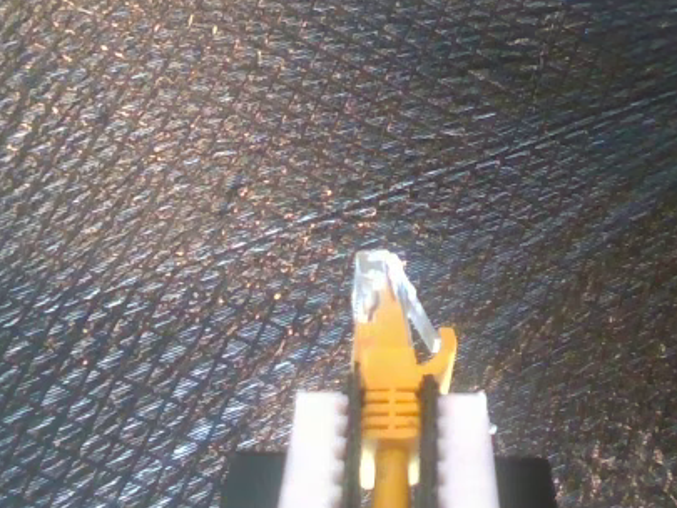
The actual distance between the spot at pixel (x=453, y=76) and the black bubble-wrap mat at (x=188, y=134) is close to 101 millimeters.
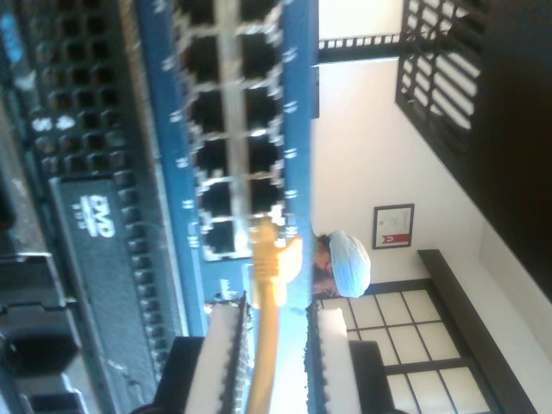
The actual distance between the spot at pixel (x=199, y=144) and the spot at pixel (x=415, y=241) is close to 4369 millimeters.
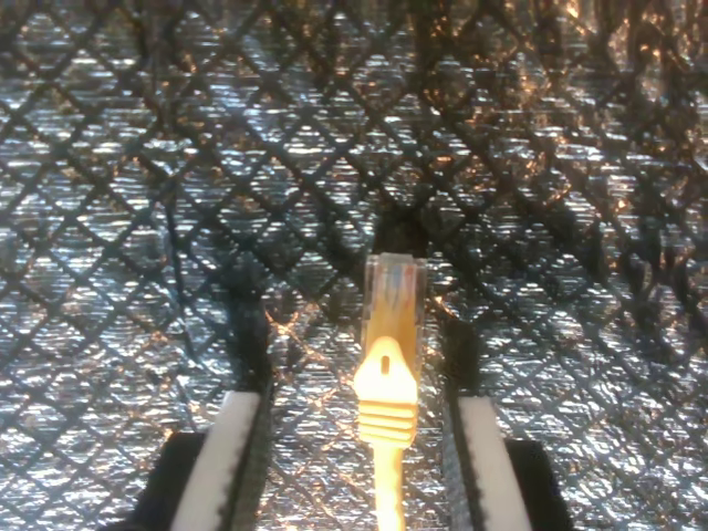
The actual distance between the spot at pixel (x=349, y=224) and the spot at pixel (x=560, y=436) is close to 68 millimeters.
